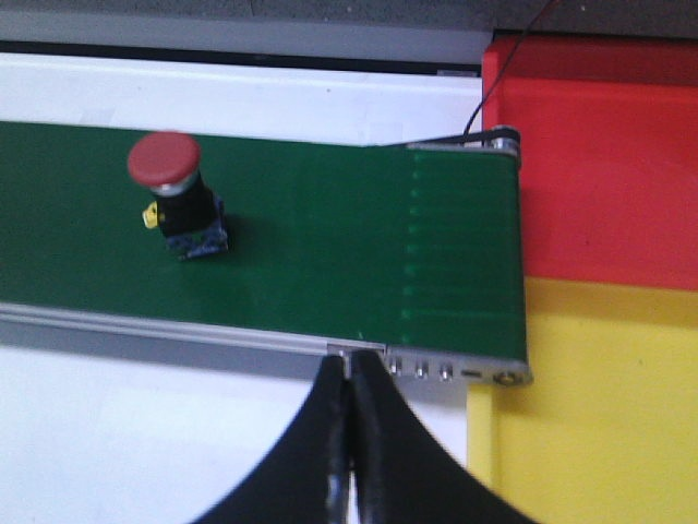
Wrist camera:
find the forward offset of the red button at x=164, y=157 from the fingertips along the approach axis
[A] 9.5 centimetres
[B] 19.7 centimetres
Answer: [B] 19.7 centimetres
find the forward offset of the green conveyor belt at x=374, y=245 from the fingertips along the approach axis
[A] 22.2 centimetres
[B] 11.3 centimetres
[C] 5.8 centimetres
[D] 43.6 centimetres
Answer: [A] 22.2 centimetres
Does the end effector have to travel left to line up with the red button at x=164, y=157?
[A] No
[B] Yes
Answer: [B] Yes
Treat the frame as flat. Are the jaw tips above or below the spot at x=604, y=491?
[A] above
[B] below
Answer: [A] above
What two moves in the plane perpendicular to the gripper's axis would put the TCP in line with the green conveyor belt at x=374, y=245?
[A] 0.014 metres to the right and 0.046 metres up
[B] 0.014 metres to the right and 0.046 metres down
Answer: [B] 0.014 metres to the right and 0.046 metres down
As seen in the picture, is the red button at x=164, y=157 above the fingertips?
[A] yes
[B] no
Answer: [A] yes
